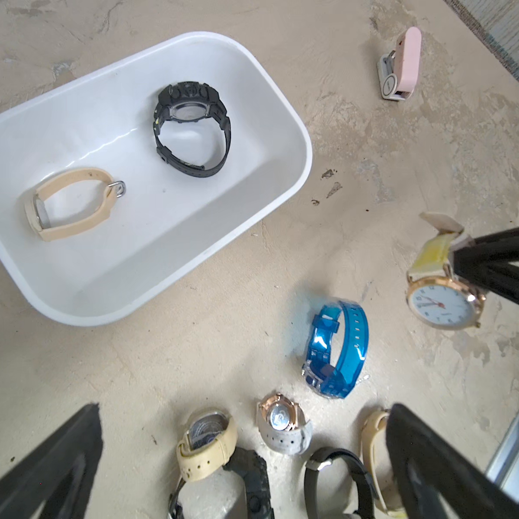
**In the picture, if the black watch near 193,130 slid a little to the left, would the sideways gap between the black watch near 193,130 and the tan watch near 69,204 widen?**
no

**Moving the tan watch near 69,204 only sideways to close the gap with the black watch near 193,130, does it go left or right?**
right

